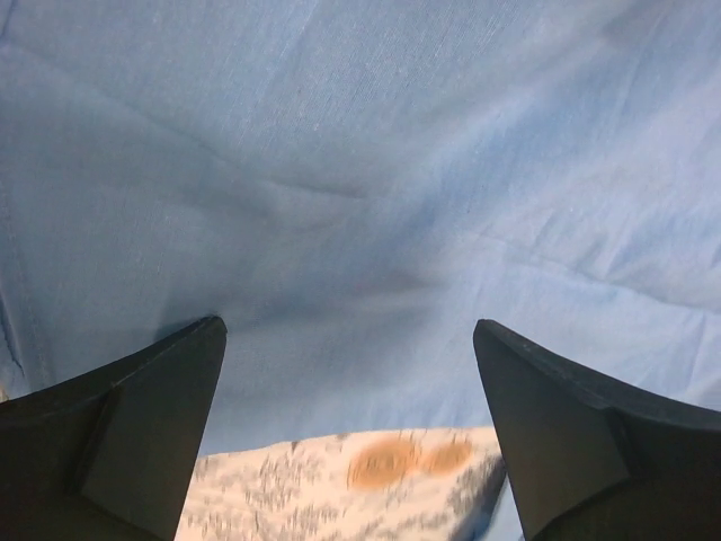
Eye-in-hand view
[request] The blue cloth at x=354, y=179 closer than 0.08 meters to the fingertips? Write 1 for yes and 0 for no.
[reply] 1
